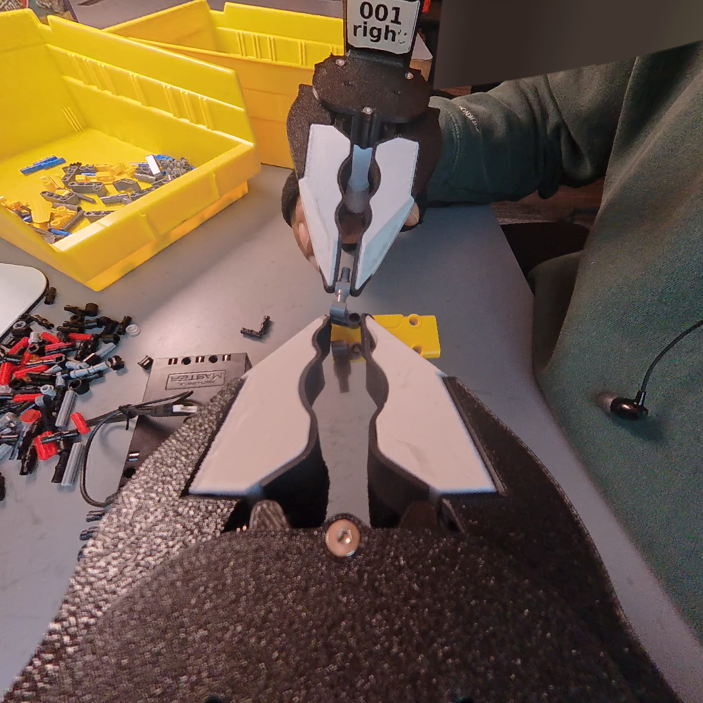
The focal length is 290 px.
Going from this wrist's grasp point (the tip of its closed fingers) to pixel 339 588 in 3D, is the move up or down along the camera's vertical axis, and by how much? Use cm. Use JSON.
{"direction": "down", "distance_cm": 5.1}

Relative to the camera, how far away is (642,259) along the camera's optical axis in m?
0.17

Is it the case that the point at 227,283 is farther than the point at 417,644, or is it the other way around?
the point at 227,283

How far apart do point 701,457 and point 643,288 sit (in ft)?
0.29

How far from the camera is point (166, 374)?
18.0 centimetres

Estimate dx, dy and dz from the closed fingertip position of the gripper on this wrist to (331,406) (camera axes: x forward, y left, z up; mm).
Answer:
(49, 14, -52)

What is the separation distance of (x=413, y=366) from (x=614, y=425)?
151 millimetres

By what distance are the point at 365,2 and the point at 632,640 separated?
26.2 centimetres

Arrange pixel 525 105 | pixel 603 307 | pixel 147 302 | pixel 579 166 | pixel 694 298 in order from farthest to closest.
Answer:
pixel 579 166
pixel 525 105
pixel 147 302
pixel 603 307
pixel 694 298

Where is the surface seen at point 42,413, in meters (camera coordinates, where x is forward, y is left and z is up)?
(0.179, 0.188, -0.038)

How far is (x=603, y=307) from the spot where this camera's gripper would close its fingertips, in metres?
0.15

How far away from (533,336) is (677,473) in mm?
119

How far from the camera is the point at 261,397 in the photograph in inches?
3.47

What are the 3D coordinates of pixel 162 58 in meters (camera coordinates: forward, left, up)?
(0.275, 0.176, 0.273)

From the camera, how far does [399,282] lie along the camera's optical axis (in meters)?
0.27

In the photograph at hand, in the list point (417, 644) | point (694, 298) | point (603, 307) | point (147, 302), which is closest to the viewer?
point (417, 644)

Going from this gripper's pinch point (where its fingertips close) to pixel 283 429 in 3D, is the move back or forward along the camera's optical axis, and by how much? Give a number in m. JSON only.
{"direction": "back", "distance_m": 0.075}

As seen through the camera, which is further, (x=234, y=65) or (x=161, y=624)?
(x=234, y=65)

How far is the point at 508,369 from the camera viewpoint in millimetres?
226

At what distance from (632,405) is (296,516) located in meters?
0.19

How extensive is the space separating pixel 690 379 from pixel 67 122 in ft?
2.10

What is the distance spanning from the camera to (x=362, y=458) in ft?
0.60

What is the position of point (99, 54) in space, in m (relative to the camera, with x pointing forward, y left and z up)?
(0.305, 0.260, 0.307)

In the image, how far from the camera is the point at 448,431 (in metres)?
0.08

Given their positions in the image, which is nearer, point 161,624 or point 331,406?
point 161,624

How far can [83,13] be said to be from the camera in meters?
0.50

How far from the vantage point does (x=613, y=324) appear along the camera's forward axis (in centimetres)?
17.3
